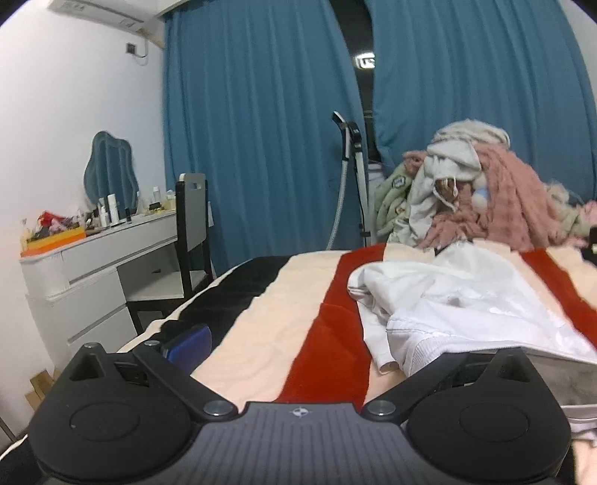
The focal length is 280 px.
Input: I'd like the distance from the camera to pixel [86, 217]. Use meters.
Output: approximately 1.128 m
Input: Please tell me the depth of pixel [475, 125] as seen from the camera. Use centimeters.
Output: approximately 103.0 cm
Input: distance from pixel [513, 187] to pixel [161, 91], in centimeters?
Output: approximately 228.0 cm
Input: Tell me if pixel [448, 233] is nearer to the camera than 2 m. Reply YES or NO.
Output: YES
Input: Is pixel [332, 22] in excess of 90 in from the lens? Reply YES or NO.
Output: NO
